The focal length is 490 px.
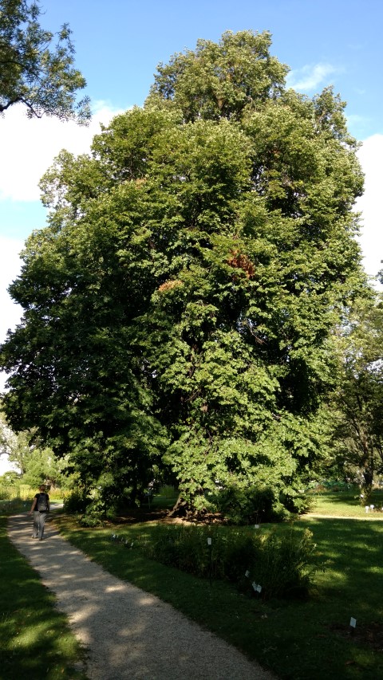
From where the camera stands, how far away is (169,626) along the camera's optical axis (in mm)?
6930

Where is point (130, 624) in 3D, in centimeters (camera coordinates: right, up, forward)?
(-88, -409, 700)

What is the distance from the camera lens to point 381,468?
3603 centimetres

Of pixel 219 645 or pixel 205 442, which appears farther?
pixel 205 442

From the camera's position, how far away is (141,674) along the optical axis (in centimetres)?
541

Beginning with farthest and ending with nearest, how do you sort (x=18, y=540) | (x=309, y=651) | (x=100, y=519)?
(x=100, y=519) → (x=18, y=540) → (x=309, y=651)

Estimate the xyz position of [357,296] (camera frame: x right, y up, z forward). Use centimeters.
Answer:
(735, 194, 2152)

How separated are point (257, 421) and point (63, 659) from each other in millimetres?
12848

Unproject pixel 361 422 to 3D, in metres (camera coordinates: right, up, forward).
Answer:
(10.72, -5.20, 30.80)

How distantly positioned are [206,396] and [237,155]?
364 inches

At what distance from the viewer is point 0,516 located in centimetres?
2214

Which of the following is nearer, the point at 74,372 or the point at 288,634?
the point at 288,634

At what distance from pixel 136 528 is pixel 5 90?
1422 centimetres

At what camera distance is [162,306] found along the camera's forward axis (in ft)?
61.7

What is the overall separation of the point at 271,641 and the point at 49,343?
1508 cm

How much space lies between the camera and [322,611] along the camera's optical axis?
295 inches

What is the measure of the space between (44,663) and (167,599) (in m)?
2.91

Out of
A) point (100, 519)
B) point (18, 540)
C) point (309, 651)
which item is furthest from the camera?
point (100, 519)

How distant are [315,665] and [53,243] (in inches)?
856

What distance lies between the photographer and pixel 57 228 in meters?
24.7

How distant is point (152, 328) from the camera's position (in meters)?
18.9

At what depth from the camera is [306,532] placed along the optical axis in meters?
8.88

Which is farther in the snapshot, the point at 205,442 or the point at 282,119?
the point at 282,119
